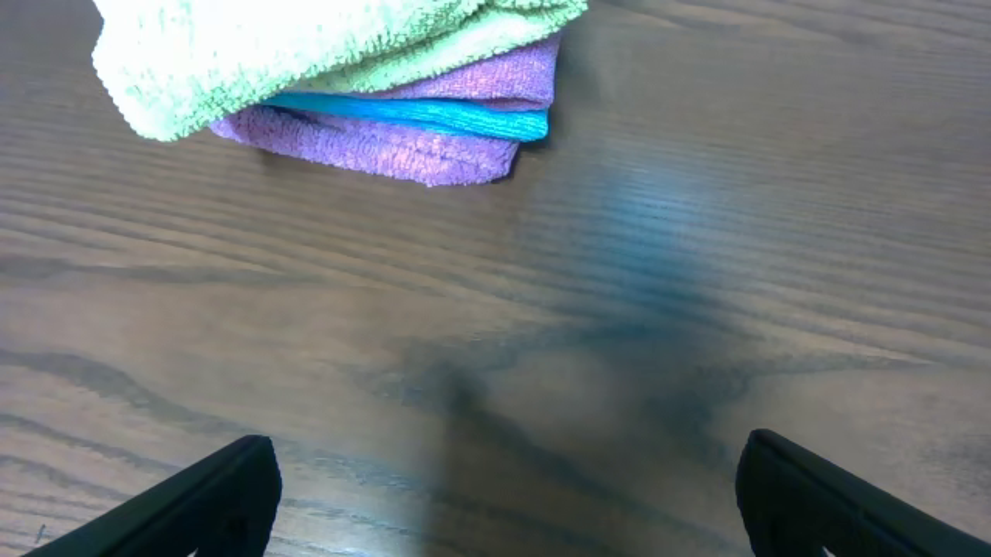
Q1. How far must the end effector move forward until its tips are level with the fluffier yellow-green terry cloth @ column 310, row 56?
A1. approx. 11 centimeters

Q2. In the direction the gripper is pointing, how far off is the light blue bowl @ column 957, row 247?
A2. I can't spot any light blue bowl.

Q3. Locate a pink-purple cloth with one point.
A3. column 409, row 132

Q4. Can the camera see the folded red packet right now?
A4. no

